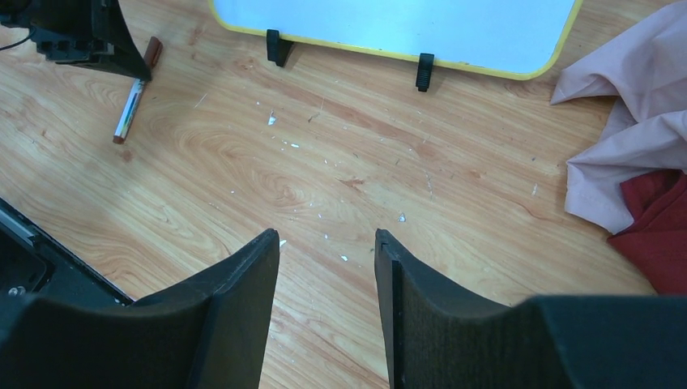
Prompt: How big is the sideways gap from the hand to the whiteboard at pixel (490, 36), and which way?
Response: 13 centimetres to the right

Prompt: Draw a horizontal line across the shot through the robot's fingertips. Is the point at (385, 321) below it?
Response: yes

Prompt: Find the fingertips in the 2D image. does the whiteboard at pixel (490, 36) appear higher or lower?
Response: higher

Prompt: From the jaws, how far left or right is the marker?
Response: 22 centimetres to the left

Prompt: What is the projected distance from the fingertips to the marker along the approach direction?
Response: approximately 32 centimetres

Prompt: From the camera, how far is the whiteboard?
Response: approximately 30 centimetres

